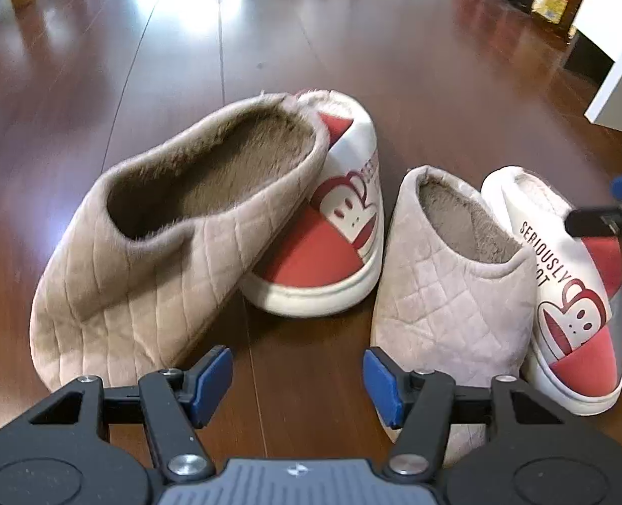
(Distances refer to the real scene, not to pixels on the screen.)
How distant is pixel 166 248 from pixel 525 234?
27.5 cm

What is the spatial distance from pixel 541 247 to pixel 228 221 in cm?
24.0

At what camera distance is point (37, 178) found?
34.5 cm

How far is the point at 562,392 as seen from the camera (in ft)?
0.740

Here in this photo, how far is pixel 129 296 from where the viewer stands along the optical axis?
8.07 inches

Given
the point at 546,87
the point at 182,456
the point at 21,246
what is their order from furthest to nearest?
the point at 546,87
the point at 21,246
the point at 182,456

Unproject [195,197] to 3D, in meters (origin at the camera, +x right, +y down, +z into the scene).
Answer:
(-0.074, -0.036, 0.231)

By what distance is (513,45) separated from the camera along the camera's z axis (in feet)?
2.212

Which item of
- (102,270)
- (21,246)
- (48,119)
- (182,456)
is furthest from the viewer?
(48,119)

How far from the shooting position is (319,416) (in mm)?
236

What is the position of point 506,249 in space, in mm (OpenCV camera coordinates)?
(163, -4, 281)

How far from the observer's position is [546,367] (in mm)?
239

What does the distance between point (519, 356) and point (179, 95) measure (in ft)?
1.542

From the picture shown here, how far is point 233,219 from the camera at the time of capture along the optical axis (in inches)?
8.29

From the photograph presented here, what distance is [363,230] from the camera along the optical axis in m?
0.266

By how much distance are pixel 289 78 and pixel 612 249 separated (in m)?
0.434

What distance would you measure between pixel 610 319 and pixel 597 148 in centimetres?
43.8

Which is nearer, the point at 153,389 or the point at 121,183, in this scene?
the point at 153,389

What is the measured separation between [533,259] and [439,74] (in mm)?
403

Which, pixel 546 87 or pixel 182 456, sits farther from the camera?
pixel 546 87

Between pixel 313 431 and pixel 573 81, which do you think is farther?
pixel 573 81

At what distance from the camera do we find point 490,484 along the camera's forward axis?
50 millimetres

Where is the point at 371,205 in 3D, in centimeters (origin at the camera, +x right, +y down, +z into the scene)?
(4.5, -3.5, 27.3)
